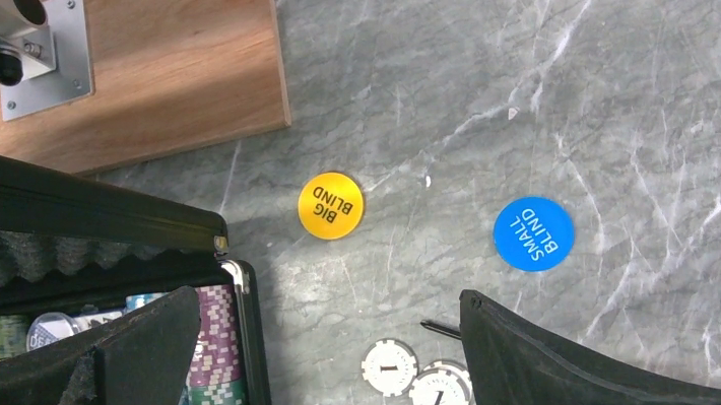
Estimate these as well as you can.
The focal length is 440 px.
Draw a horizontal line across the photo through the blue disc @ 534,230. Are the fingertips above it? no
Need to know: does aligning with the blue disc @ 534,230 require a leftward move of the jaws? no
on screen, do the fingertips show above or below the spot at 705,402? above
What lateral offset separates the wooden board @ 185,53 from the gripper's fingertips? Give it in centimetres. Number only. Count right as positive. -12.6
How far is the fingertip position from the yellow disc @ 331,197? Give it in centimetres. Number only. 18.8
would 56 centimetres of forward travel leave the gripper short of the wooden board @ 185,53 no
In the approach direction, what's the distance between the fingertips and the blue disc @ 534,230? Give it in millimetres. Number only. 114
